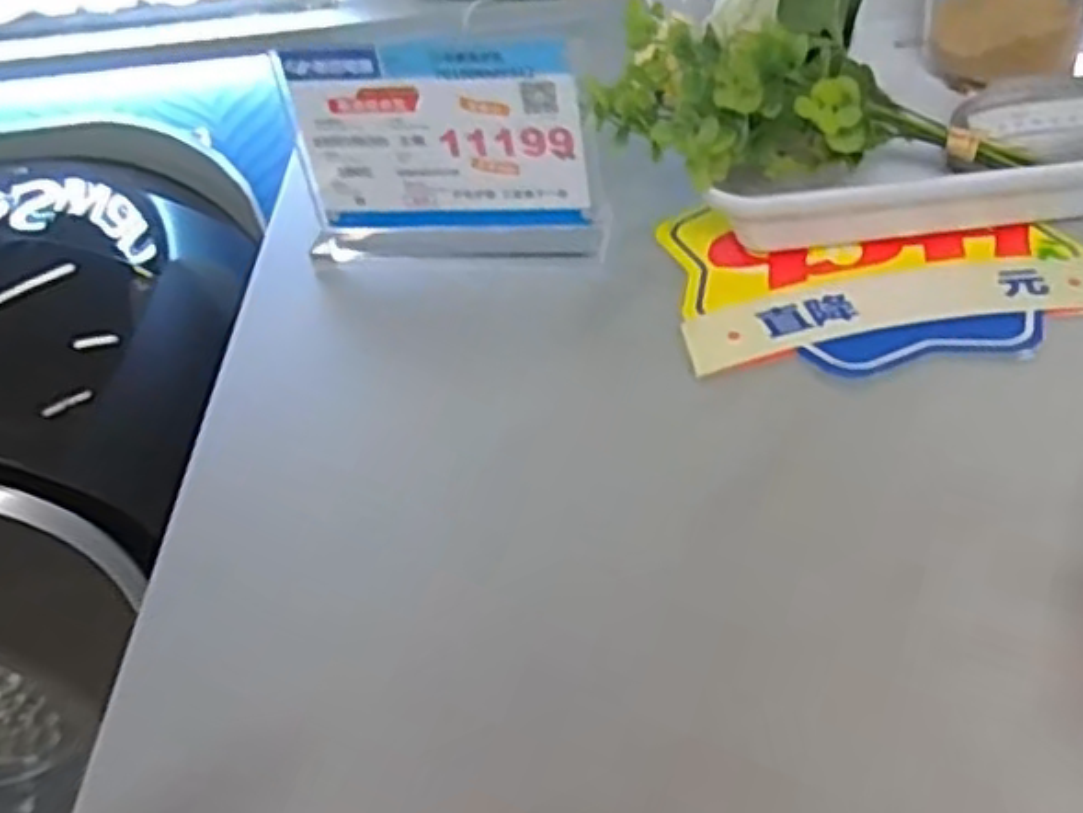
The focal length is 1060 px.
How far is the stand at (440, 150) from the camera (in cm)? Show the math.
Endpoints: (296, 150), (589, 150)
Physical span ≈ 14.3 cm
Apparent span = 589 - 296 = 293 px
Distance from the camera = focal length × physical span / apparent span = 1060 × 14.3 / 293 = 51.7 cm
